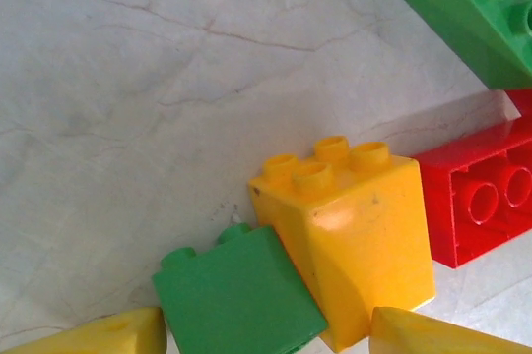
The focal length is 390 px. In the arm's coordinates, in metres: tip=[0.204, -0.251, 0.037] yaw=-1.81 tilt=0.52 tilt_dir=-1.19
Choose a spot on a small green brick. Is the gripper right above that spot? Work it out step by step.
Small green brick: pixel (235, 314)
Going straight down, the gripper lands at: (267, 328)
Gap right in the picture ≈ -0.007 m
Gap up in the picture ≈ 0.005 m
Picture right, in the arm's axes = (cos(yaw), sin(yaw)) = (cos(-1.81), sin(-1.81)) = (-0.237, -0.972)
Picture up, in the arm's axes = (-sin(yaw), cos(yaw)) = (0.972, -0.237)
Move = gap right × picture right + gap up × picture up = -0.007 × (-0.237, -0.972) + 0.005 × (0.972, -0.237) = (0.007, 0.006) m
Goal = tip + move = (0.204, -0.251) + (0.007, 0.006) = (0.211, -0.245) m
Distance to move = √(0.007² + 0.006²) = 0.009 m
Lined up (within 0.02 m)? 0.009 < 0.02, so yes
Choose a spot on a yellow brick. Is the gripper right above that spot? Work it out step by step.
Yellow brick: pixel (349, 240)
Going straight down, the gripper lands at: (267, 328)
Gap right in the picture ≈ 0.016 m
Gap up in the picture ≈ 0.022 m
Picture right, in the arm's axes = (cos(yaw), sin(yaw)) = (cos(-1.81), sin(-1.81)) = (-0.237, -0.972)
Picture up, in the arm's axes = (-sin(yaw), cos(yaw)) = (0.972, -0.237)
Move = gap right × picture right + gap up × picture up = 0.016 × (-0.237, -0.972) + 0.022 × (0.972, -0.237) = (0.018, -0.021) m
Goal = tip + move = (0.204, -0.251) + (0.018, -0.021) = (0.222, -0.272) m
Distance to move = √(0.018² + (-0.021)²) = 0.028 m
Lined up (within 0.02 m)? 0.028 ≥ 0.02, so no
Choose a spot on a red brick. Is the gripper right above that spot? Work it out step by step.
Red brick: pixel (506, 191)
Going straight down, the gripper lands at: (267, 328)
Gap right in the picture ≈ 0.081 m
Gap up in the picture ≈ 0.027 m
Picture right, in the arm's axes = (cos(yaw), sin(yaw)) = (cos(-1.81), sin(-1.81)) = (-0.237, -0.972)
Picture up, in the arm's axes = (-sin(yaw), cos(yaw)) = (0.972, -0.237)
Move = gap right × picture right + gap up × picture up = 0.081 × (-0.237, -0.972) + 0.027 × (0.972, -0.237) = (0.007, -0.085) m
Goal = tip + move = (0.204, -0.251) + (0.007, -0.085) = (0.211, -0.336) m
Distance to move = √(0.007² + (-0.085)²) = 0.085 m
Lined up (within 0.02 m)? 0.085 ≥ 0.02, so no
